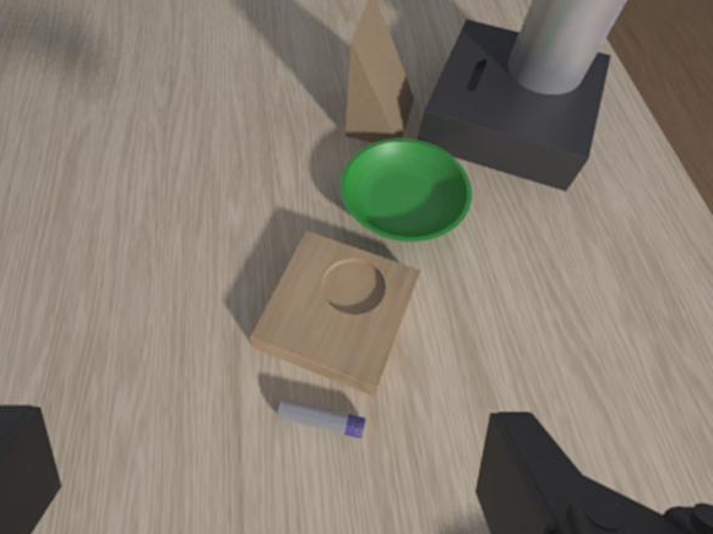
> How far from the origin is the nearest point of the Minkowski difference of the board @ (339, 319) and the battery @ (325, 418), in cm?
about 1.4cm
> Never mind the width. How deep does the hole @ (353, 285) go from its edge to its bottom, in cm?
about 0.4cm
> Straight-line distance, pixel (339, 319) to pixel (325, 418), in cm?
about 5.3cm
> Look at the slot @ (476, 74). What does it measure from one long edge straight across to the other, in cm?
about 0.6cm
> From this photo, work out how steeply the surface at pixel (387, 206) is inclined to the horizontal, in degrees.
about 0°
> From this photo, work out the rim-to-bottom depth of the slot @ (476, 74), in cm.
about 0.5cm
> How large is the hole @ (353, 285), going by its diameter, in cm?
about 3.6cm
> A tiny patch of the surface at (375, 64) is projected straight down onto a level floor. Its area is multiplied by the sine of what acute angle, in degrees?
about 28°
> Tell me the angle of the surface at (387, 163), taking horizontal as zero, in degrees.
about 36°
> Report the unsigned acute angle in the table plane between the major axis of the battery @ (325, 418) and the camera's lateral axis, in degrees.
about 11°
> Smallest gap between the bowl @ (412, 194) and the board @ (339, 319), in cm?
about 1.2cm
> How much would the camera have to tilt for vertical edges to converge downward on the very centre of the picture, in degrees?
about 31°
